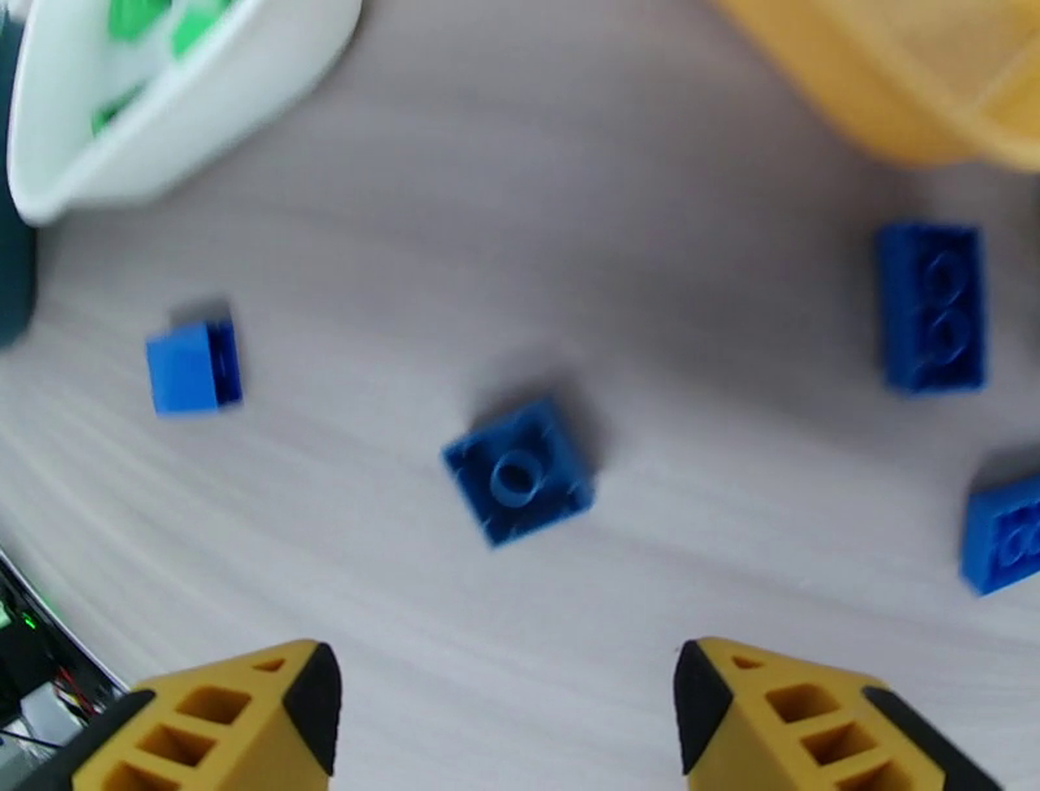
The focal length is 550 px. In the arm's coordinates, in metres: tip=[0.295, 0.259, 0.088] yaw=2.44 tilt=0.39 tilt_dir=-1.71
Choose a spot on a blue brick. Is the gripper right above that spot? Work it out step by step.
Blue brick: pixel (934, 289)
Spot straight below the gripper: (580, 524)
Gap right in the image ≈ 0.102 m
Gap up in the image ≈ 0.074 m
Image right, in the arm's axes = (cos(yaw), sin(yaw)) = (cos(2.44), sin(2.44)) = (-0.764, 0.645)
Image up, in the arm's axes = (-sin(yaw), cos(yaw)) = (-0.645, -0.764)
Move = gap right × image right + gap up × image up = 0.102 × (-0.764, 0.645) + 0.074 × (-0.645, -0.764) = (-0.126, 0.009) m
New position = tip + move = (0.295, 0.259) + (-0.126, 0.009) = (0.169, 0.268) m
Distance to move = √((-0.126)² + 0.009²) = 0.126 m
Lined up (within 0.02 m)? 0.126 ≥ 0.02, so no
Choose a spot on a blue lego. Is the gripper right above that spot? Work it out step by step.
Blue lego: pixel (521, 474)
Spot straight below the gripper: (580, 524)
Gap right in the image ≈ -0.015 m
Gap up in the image ≈ 0.020 m
Image right, in the arm's axes = (cos(yaw), sin(yaw)) = (cos(2.44), sin(2.44)) = (-0.764, 0.645)
Image up, in the arm's axes = (-sin(yaw), cos(yaw)) = (-0.645, -0.764)
Move = gap right × image right + gap up × image up = -0.015 × (-0.764, 0.645) + 0.020 × (-0.645, -0.764) = (-0.001, -0.025) m
New position = tip + move = (0.295, 0.259) + (-0.001, -0.025) = (0.294, 0.234) m
Distance to move = √((-0.001)² + (-0.025)²) = 0.025 m
Lined up (within 0.02 m)? 0.025 ≥ 0.02, so no
